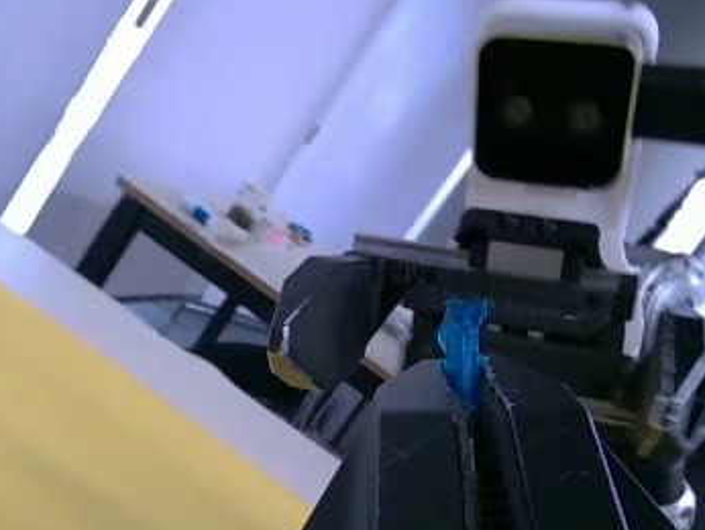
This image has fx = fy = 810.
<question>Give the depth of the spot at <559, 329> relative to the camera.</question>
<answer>Approx. 198 millimetres.</answer>
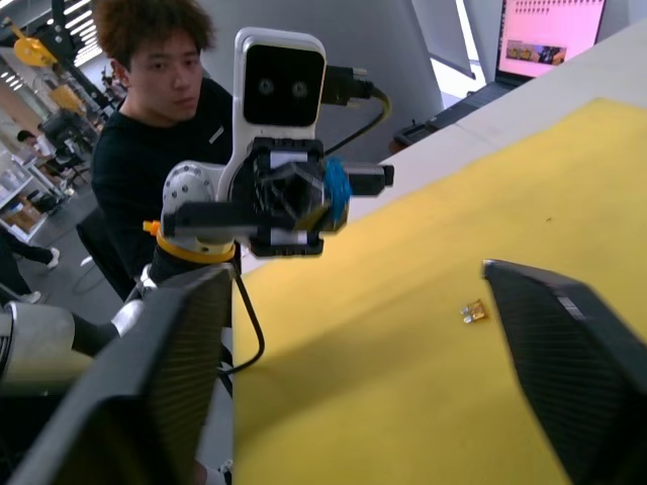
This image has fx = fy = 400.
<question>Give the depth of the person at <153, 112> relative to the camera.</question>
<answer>Approx. 825 millimetres.</answer>
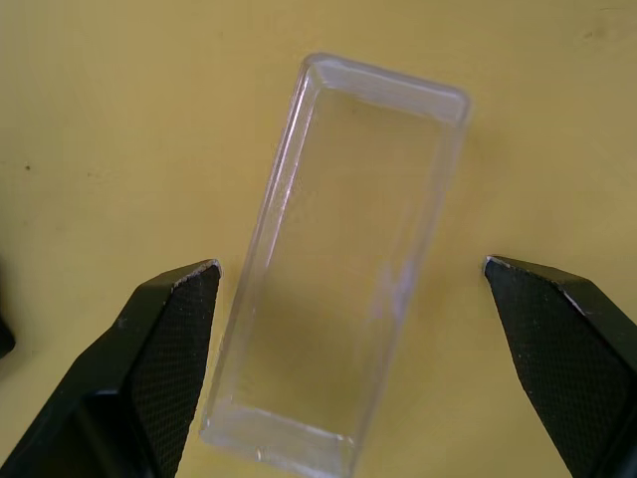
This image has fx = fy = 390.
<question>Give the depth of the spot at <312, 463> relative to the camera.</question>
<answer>Approx. 105 millimetres.</answer>
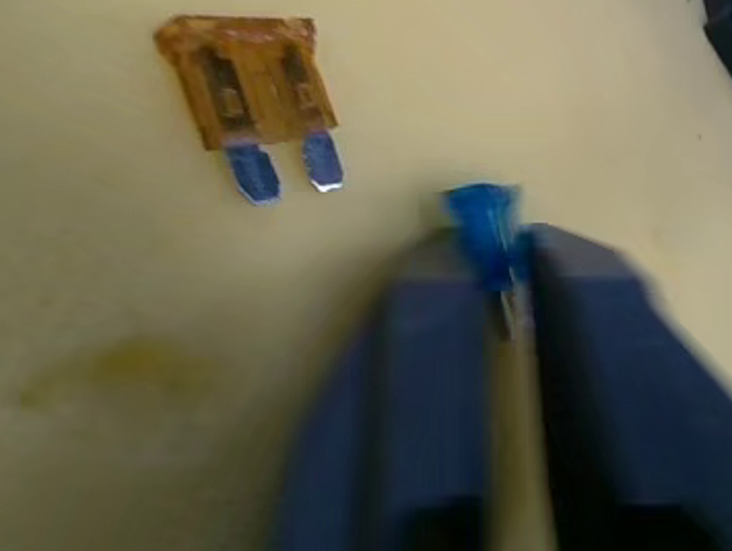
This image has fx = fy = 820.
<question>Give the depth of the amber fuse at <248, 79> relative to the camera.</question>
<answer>Approx. 95 millimetres.</answer>
